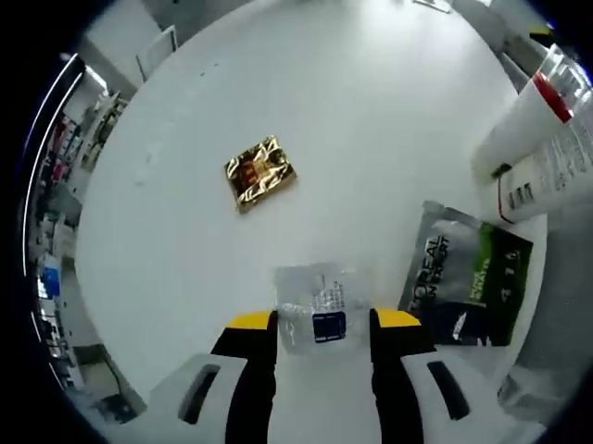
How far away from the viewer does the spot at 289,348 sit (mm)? Close to 123 millimetres.
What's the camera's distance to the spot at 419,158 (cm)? 15.5 centimetres.
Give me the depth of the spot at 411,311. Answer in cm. About 13.2 centimetres from the camera.
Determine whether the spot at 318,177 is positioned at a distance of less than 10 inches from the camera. yes
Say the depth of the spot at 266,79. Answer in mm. It's 209 millimetres away.
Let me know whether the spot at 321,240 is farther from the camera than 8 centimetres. yes
